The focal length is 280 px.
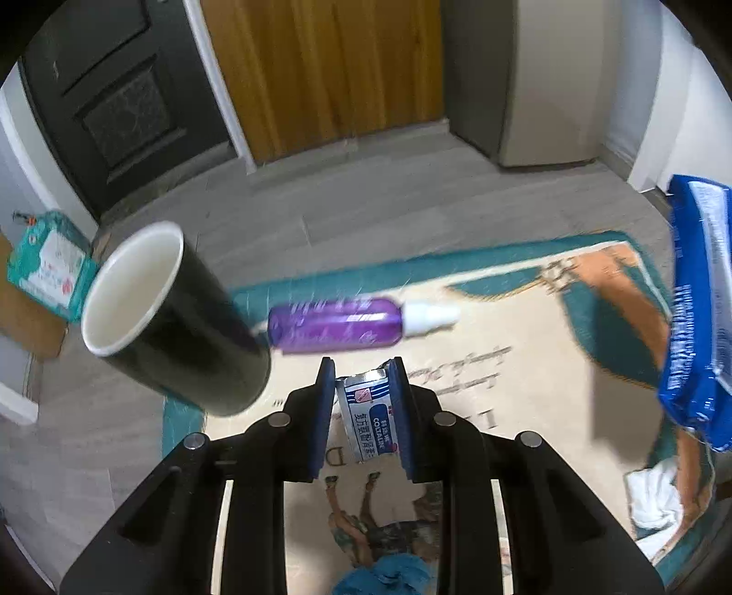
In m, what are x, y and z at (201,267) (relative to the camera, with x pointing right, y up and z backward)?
(-0.078, 0.015, -0.120)

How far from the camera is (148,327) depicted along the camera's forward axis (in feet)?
0.297

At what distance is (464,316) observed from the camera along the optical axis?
199 mm

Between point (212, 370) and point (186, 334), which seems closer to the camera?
point (186, 334)

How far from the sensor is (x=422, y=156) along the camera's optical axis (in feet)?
2.456

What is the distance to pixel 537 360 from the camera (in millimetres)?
174

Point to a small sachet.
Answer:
(366, 421)

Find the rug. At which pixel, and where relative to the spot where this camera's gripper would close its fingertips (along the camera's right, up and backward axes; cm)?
(572,366), offset (15.9, -1.6, -3.5)

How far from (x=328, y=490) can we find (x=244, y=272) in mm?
524

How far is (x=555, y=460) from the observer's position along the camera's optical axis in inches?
2.14

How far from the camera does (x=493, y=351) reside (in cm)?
18.3

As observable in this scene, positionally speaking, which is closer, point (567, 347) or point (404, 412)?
point (404, 412)

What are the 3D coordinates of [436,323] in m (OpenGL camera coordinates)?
(0.049, -0.016, -0.184)

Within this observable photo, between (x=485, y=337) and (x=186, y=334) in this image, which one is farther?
(x=485, y=337)

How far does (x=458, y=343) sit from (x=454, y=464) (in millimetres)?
136

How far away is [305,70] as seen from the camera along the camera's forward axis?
0.504 m

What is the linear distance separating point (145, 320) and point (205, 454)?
6.3 cm

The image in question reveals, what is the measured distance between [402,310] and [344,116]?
26.91 inches

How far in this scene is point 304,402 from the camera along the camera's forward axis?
92 millimetres
